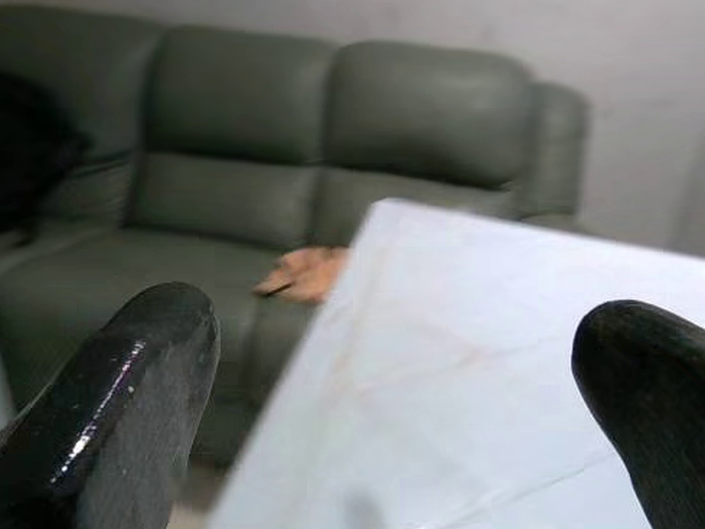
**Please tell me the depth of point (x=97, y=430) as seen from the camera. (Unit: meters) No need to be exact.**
0.06

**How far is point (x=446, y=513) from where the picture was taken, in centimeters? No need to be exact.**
27

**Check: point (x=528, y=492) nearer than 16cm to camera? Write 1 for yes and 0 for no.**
0

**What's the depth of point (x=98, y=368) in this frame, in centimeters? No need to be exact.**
7

